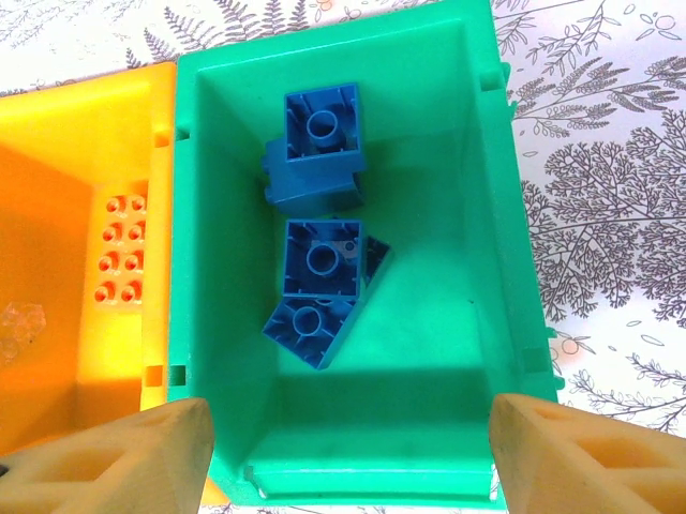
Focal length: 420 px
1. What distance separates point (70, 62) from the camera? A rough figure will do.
29 centimetres.
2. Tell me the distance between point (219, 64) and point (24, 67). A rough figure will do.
23 centimetres.
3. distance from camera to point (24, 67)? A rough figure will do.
30 centimetres.
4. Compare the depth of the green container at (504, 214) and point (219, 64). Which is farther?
Point (219, 64).
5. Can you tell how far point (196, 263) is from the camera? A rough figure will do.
15 centimetres.
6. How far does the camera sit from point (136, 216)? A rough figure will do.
22 centimetres.
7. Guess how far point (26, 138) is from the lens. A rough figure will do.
20 centimetres.
